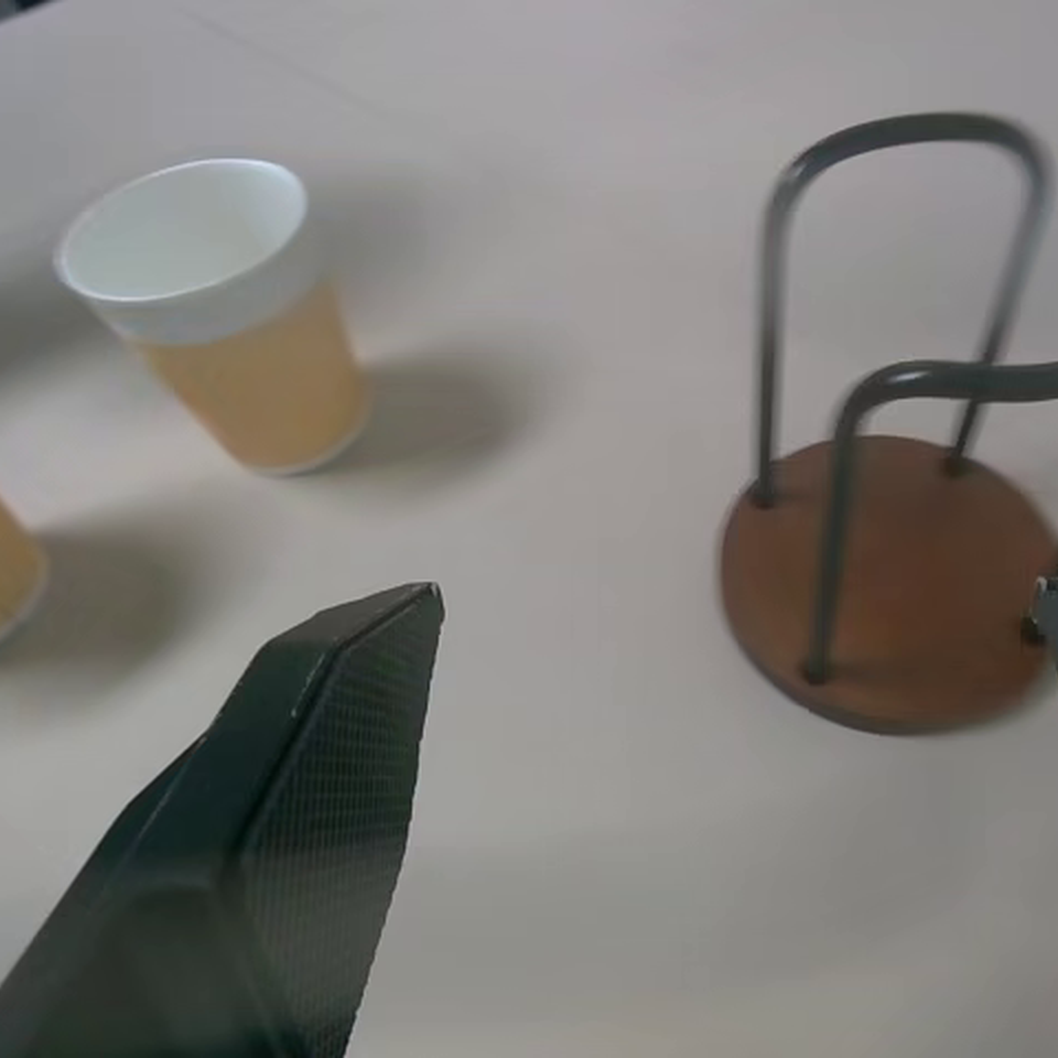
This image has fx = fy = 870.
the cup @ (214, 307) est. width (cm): 6.6
